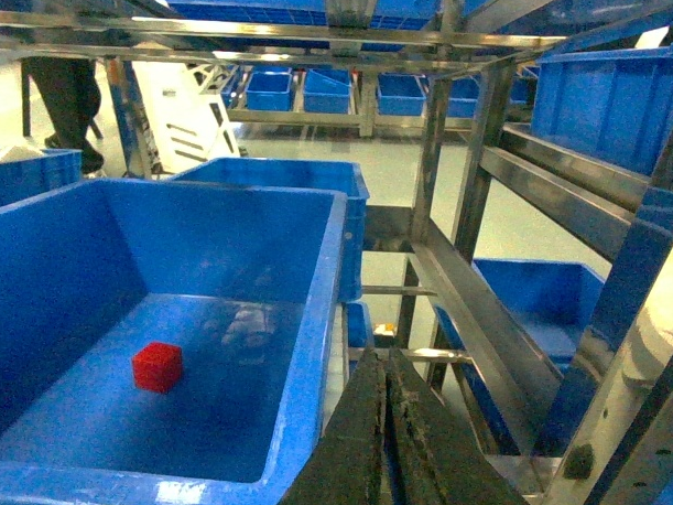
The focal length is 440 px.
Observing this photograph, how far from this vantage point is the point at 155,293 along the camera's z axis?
654mm

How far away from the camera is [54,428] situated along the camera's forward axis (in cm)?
40.8

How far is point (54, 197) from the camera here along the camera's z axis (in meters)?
0.520

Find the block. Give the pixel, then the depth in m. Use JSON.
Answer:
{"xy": [156, 366], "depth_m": 0.441}

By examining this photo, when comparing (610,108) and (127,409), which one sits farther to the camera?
(610,108)

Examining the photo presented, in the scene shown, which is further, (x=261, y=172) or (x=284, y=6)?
(x=261, y=172)

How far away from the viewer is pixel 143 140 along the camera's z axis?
3.268 ft

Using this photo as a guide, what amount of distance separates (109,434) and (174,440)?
0.201 ft

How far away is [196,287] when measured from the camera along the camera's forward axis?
647 millimetres

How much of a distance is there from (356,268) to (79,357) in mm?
375

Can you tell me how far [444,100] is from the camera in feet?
2.989

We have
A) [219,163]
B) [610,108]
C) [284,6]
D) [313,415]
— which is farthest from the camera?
[219,163]

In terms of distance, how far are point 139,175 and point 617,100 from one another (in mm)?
941

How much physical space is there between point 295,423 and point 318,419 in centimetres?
1.4

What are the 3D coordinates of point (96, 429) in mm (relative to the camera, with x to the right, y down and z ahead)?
(-224, 165, 409)

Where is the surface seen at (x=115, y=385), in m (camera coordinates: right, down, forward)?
(-0.233, 0.140, 0.464)

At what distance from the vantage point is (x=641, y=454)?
40.0 centimetres

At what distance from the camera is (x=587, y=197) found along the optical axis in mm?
523
